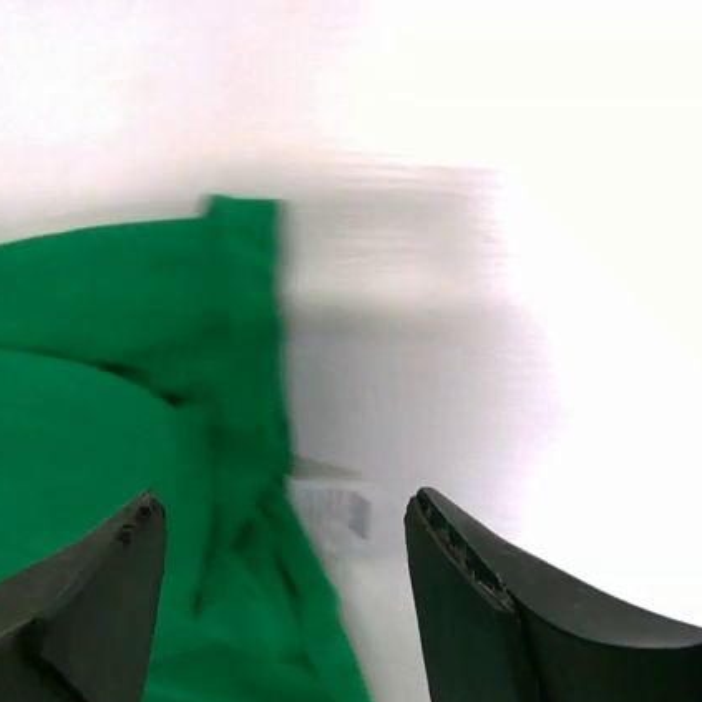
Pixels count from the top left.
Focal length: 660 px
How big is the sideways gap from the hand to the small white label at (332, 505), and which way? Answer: 2cm to the right
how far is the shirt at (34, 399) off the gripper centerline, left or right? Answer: 10cm to the left
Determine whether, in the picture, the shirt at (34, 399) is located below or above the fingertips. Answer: above
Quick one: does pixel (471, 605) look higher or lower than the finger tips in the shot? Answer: lower
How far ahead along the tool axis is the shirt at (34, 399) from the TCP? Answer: 9cm
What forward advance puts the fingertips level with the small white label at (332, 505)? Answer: 5cm
